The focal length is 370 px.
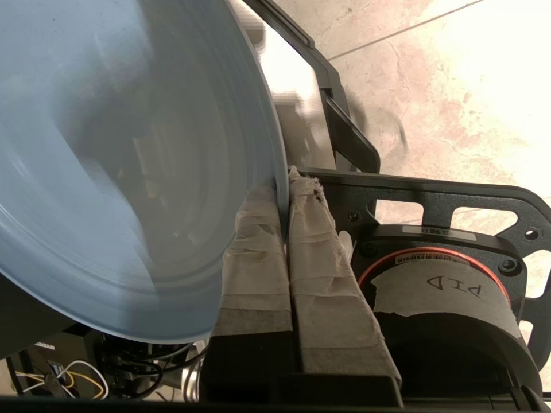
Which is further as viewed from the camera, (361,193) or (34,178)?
(361,193)

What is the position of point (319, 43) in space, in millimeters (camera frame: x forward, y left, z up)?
(616, -71, 269)

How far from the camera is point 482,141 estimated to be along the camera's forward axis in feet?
2.05

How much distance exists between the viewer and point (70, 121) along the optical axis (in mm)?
174

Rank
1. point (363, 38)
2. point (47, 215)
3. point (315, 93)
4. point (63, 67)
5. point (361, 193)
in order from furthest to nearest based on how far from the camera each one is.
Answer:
point (363, 38) → point (315, 93) → point (361, 193) → point (47, 215) → point (63, 67)

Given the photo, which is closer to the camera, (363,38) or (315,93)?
(315,93)

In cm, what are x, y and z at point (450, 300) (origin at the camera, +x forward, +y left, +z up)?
(17.5, -8.1, -4.4)

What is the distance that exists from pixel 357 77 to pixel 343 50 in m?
0.05

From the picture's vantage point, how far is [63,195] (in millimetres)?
191

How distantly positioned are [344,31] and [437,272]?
20.16 inches

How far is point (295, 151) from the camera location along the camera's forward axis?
460mm

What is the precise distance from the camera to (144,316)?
0.607 ft

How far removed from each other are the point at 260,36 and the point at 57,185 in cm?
29.5

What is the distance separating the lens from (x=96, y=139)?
17.7 centimetres

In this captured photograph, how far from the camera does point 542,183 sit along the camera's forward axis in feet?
2.08

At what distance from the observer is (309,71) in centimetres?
41.9

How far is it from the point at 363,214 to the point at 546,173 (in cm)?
54.3

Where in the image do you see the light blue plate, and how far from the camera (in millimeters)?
(55, 172), 187 millimeters
